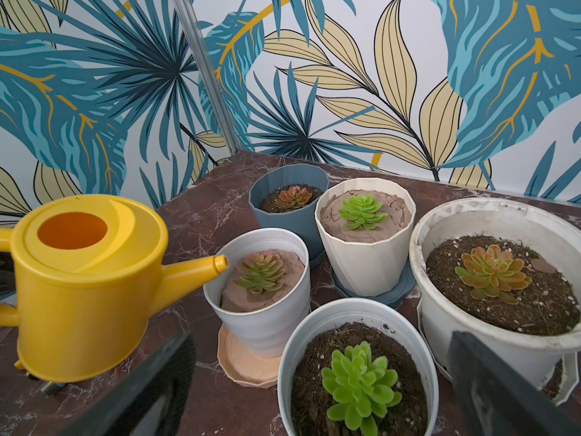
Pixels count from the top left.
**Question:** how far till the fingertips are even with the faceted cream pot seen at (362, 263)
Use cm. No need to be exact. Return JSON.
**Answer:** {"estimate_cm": 20}

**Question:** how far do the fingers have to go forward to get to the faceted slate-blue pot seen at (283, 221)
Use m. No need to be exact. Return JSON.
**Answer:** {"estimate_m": 0.28}

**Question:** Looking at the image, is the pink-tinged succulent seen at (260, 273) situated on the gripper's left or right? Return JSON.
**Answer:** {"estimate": "left"}

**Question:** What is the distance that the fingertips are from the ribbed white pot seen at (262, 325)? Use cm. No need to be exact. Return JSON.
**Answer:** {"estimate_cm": 24}

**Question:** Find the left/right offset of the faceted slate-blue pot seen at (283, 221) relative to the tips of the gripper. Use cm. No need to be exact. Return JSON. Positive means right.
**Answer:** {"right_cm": -6}

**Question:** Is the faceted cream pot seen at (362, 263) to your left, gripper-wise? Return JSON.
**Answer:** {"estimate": false}

